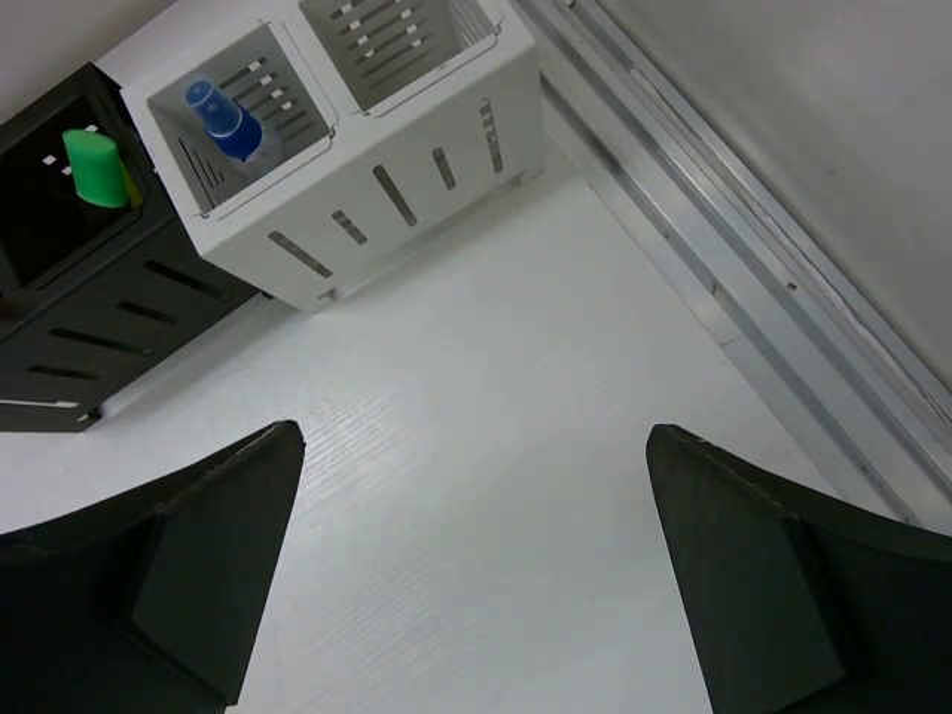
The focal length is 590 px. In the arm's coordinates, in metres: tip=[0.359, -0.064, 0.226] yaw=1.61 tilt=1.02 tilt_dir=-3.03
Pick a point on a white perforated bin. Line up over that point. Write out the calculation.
White perforated bin: at (405, 112)
Spot straight below the gripper: (524, 443)
Error right in the picture ≈ -0.044 m
Error up in the picture ≈ 0.151 m
Picture right, in the arm's axes = (cos(yaw), sin(yaw)) = (cos(1.61), sin(1.61)) = (-0.039, 0.999)
Picture up, in the arm's axes = (-sin(yaw), cos(yaw)) = (-0.999, -0.039)
Move = error right × picture right + error up × picture up = -0.044 × (-0.039, 0.999) + 0.151 × (-0.999, -0.039) = (-0.149, -0.050) m
Goal = tip + move = (0.359, -0.064) + (-0.149, -0.050) = (0.210, -0.114) m
Distance to move = √((-0.149)² + (-0.050)²) = 0.157 m
Lined up to begin with (within 0.02 m)? 0.157 ≥ 0.02, so no
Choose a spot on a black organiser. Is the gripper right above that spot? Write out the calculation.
Black organiser: at (107, 290)
Spot straight below the gripper: (524, 443)
Error right in the picture ≈ -0.204 m
Error up in the picture ≈ 0.077 m
Picture right, in the arm's axes = (cos(yaw), sin(yaw)) = (cos(1.61), sin(1.61)) = (-0.039, 0.999)
Picture up, in the arm's axes = (-sin(yaw), cos(yaw)) = (-0.999, -0.039)
Move = error right × picture right + error up × picture up = -0.204 × (-0.039, 0.999) + 0.077 × (-0.999, -0.039) = (-0.069, -0.207) m
Goal = tip + move = (0.359, -0.064) + (-0.069, -0.207) = (0.290, -0.271) m
Distance to move = √((-0.069)² + (-0.207)²) = 0.218 m
Lined up (within 0.02 m)? 0.218 ≥ 0.02, so no
